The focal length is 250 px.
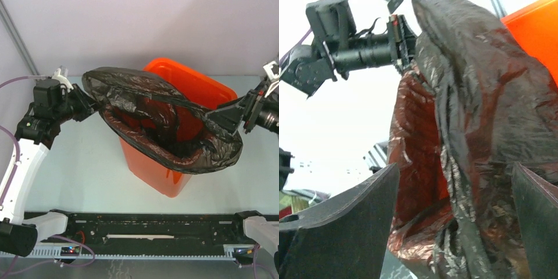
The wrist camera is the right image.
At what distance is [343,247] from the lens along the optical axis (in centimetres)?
7.9

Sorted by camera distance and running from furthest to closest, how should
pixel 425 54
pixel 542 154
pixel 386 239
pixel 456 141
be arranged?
pixel 425 54
pixel 542 154
pixel 456 141
pixel 386 239

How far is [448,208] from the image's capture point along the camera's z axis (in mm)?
257

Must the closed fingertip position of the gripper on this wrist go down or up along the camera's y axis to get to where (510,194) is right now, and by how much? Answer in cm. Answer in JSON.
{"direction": "down", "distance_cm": 2.4}

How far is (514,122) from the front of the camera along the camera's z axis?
0.211 meters

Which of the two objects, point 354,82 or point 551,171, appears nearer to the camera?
point 551,171

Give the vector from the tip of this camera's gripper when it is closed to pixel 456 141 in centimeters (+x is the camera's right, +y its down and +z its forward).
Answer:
(0.3, -1.6, 1.7)

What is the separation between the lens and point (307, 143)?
0.909 m

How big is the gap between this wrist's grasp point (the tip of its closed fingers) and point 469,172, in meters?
0.015

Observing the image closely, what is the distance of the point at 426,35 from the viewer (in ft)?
0.837

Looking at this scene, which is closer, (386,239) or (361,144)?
(386,239)

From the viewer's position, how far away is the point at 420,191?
31.2cm

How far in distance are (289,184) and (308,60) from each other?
27.7 cm

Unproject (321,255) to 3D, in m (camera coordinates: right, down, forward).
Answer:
(-0.024, 0.029, 0.068)

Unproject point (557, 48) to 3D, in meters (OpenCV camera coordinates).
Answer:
(0.200, -0.131, 0.333)

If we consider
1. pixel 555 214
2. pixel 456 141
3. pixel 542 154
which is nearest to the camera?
pixel 555 214

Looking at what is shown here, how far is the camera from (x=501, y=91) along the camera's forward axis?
21.3 centimetres

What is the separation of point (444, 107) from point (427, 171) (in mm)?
163

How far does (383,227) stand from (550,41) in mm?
345

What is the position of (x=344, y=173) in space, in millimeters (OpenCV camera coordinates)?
(-177, 84, 650)

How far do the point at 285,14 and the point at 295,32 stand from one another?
0.045m

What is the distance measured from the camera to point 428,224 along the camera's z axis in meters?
0.253

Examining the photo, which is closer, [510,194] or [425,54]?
[510,194]

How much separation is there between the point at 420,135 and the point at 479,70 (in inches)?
6.57

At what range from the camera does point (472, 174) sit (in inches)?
6.27

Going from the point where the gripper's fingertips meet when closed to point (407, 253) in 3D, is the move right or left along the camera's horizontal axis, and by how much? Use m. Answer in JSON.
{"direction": "left", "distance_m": 0.031}

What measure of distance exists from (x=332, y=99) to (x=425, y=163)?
63.1 centimetres
